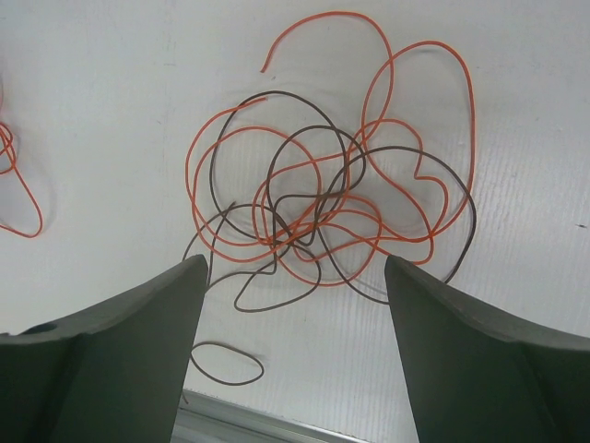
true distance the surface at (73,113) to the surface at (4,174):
0.103 m
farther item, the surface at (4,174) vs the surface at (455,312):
the surface at (4,174)
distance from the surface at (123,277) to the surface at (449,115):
0.284 m
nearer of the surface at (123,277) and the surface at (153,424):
the surface at (153,424)
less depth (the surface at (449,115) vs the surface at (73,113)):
the surface at (449,115)
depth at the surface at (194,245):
0.286 m
